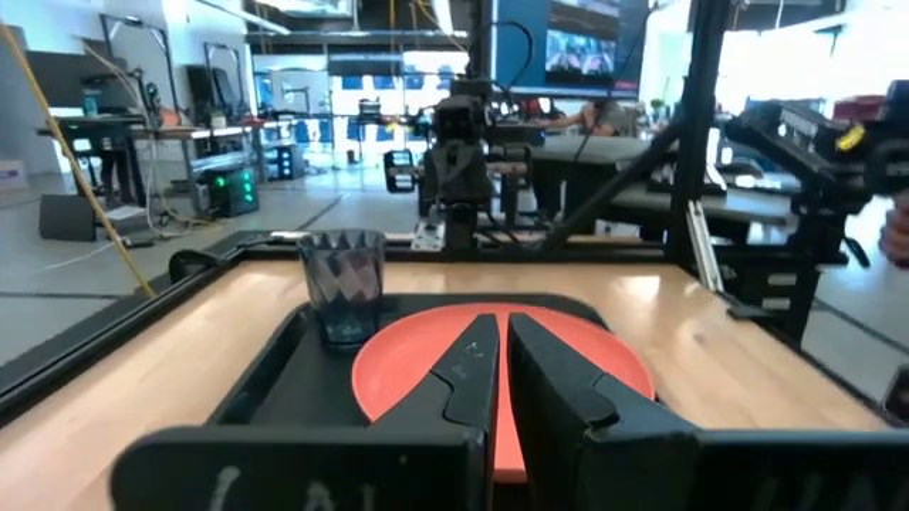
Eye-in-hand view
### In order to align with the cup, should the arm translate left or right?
Left.

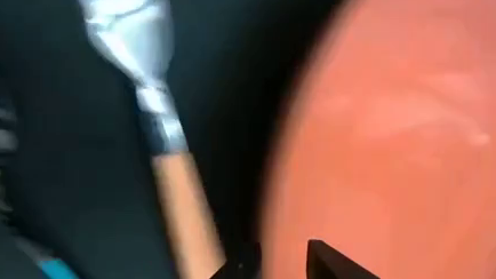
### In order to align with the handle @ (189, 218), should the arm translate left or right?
Left.

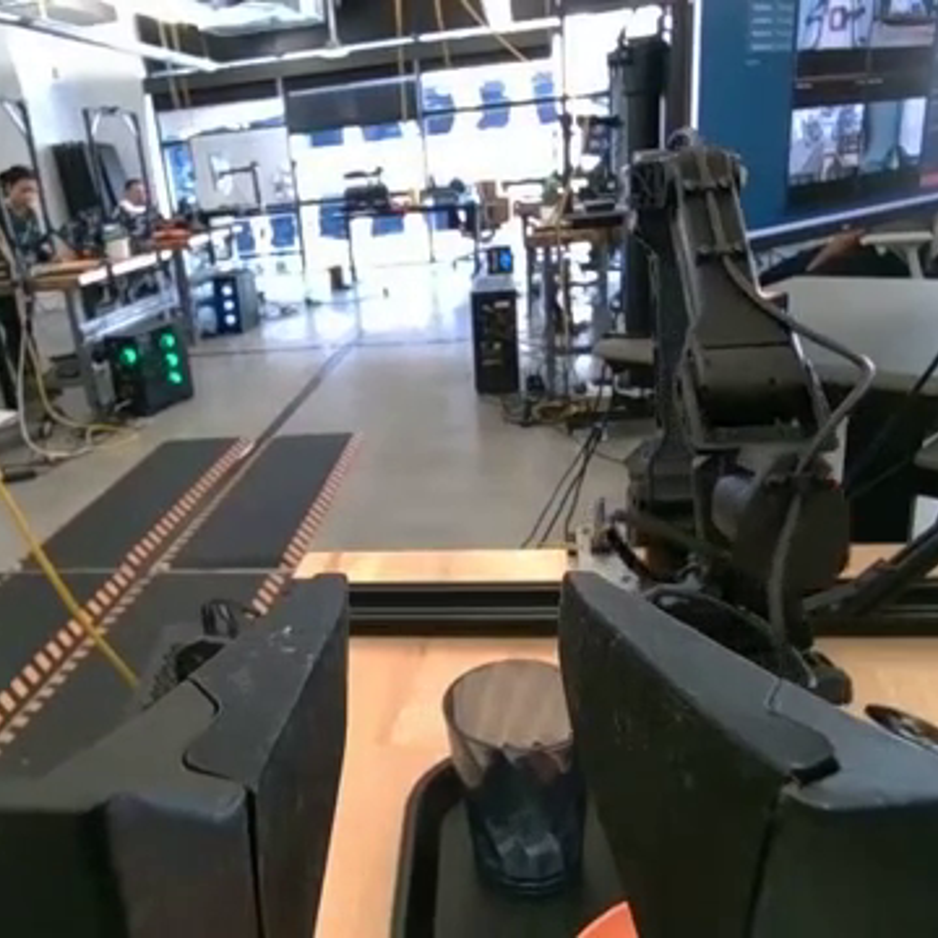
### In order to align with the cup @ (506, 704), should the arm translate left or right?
Right.

